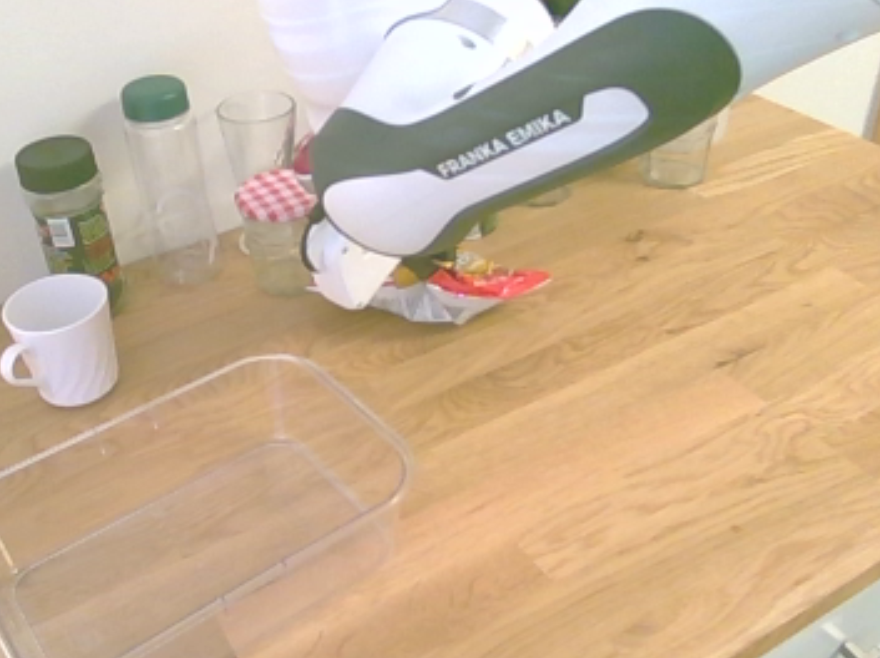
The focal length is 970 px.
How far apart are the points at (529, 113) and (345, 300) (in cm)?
31.0
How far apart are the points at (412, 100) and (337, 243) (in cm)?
18.0
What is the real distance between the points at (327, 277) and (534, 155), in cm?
28.1
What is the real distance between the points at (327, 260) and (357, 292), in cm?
4.1
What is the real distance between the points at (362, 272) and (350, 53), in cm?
18.1
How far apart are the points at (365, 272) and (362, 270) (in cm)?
0.4
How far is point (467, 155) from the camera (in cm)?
46.2
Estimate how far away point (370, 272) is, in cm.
71.6
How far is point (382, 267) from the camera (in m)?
0.72
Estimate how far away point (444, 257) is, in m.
0.83
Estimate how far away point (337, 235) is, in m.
0.68
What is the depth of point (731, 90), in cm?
39.0
